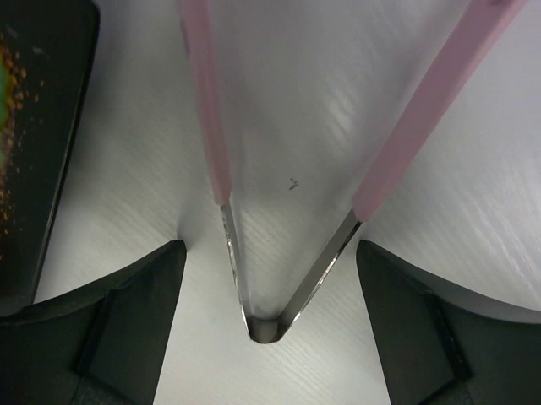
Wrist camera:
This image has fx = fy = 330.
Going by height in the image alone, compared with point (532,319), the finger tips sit higher.
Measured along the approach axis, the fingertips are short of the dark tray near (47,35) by 1.2 cm.
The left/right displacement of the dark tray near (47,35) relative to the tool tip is 6.0 cm to the left.
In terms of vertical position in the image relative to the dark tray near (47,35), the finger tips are further down.
